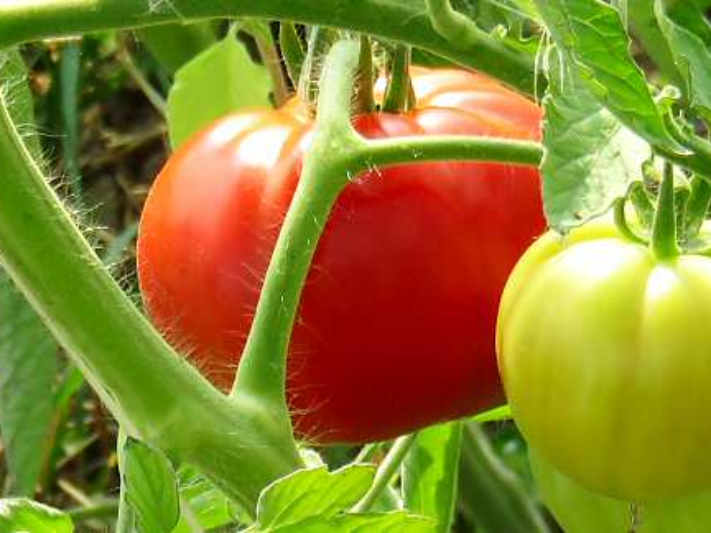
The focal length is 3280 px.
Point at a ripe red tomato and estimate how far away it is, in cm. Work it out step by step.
Position in the image: (364, 259)
Endpoints: (140, 275), (542, 229)
Span in pixels = √((542 - 140)² + (275 - 229)²) = 405 px
Real span ≈ 8.7 cm
Depth = focal length × real span / span in pixels = 3280 × 8.7 / 405 = 70.5 cm
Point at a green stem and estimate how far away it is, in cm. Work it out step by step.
Position in the image: (302, 234)
Endpoints: (255, 402), (354, 43)
Span in pixels = √((354 - 255)² + (402 - 43)²) = 372 px
Real span ≈ 7.1 cm
Depth = focal length × real span / span in pixels = 3280 × 7.1 / 372 = 62.6 cm
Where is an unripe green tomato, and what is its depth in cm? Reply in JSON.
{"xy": [645, 362], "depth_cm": 60.6}
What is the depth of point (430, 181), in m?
0.698
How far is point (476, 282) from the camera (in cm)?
69.5
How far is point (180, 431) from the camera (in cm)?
60.2
